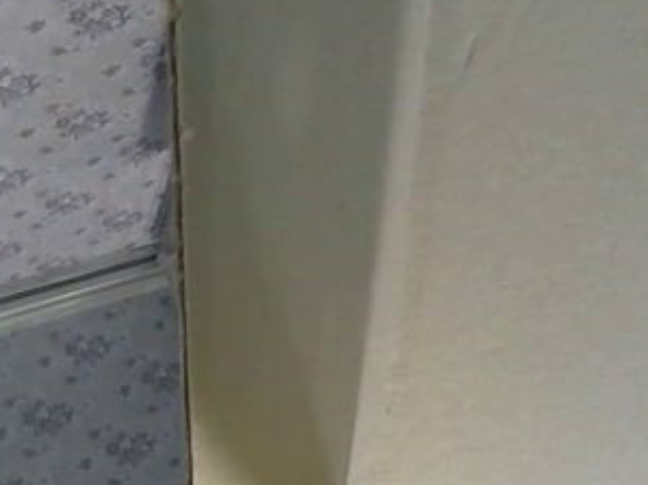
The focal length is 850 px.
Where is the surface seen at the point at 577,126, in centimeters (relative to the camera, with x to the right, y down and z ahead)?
(3.2, -1.5, 10.9)

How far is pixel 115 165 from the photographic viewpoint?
0.770m

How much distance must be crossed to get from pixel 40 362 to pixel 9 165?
0.247m

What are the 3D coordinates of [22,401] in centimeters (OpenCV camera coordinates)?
(-30.1, 15.9, 82.1)

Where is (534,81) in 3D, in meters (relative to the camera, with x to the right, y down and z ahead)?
(0.025, -0.019, 0.103)

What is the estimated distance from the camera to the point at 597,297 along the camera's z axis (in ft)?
0.404

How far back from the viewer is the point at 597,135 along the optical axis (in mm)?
110

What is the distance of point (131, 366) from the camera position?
0.878m

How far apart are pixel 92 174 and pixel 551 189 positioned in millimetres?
695

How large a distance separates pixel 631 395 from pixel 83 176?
683 millimetres

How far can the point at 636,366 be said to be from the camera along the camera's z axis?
0.133m

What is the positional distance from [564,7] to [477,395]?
0.054m

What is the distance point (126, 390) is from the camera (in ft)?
2.831

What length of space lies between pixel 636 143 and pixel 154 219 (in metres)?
0.804

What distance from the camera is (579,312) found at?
4.85 inches

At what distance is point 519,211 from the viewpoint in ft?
0.365

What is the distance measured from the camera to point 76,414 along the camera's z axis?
0.832 m
